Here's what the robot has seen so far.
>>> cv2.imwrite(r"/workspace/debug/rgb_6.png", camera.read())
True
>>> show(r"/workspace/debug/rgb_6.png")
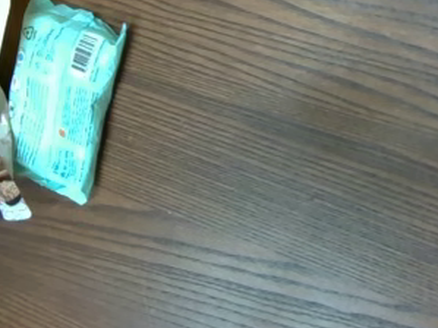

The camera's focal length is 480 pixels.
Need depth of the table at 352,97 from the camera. ~27.8cm
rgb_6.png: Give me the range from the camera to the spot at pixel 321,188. ~29.8cm
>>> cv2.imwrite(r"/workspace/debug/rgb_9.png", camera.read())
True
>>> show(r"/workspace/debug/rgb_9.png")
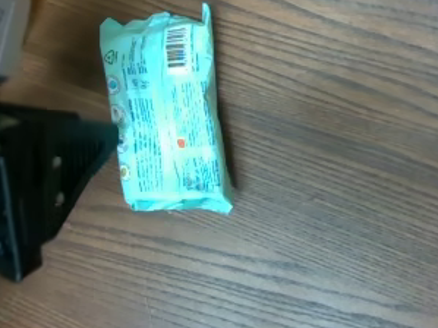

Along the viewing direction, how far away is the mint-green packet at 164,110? ~29.6cm
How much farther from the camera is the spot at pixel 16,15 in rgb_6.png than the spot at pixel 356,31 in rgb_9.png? 7.5cm
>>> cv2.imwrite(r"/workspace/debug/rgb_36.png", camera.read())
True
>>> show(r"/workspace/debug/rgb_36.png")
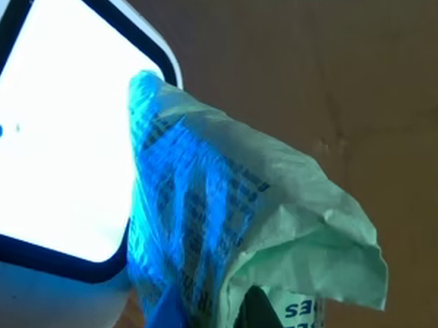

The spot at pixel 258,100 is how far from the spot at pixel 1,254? ~16.3cm
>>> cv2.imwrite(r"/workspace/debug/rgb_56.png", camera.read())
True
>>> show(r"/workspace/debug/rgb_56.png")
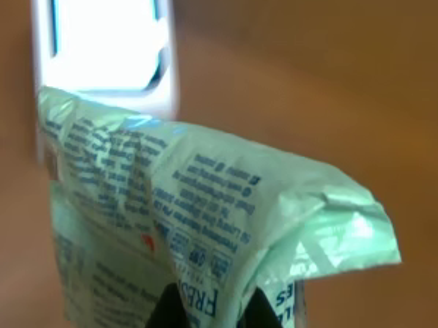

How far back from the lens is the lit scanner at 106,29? ~31.2cm
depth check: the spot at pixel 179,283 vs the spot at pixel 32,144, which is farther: the spot at pixel 32,144
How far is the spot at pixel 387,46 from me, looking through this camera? ~43.5cm
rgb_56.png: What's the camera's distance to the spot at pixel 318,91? ~43.5cm
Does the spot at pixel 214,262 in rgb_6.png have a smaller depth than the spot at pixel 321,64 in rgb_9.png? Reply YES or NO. NO
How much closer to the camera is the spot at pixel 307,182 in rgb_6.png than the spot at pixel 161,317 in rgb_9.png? 6.5cm
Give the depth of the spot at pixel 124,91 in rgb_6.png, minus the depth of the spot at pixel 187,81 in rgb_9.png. 4.4cm
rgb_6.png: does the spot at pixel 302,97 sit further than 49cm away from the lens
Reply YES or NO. NO
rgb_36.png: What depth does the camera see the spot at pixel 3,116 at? ~11.7cm
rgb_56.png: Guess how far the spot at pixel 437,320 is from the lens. ~40.6cm
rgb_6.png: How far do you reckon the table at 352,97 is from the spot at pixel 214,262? ~14.9cm
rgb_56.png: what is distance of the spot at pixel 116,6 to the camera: ~31.6cm
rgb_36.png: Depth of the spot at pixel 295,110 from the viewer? ~25.0cm
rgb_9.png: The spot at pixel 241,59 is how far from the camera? ~29.6cm
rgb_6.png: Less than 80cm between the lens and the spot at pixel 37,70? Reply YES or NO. YES
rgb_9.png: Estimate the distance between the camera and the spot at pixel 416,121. ~26.9cm
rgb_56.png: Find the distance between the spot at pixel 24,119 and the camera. ~35.5cm
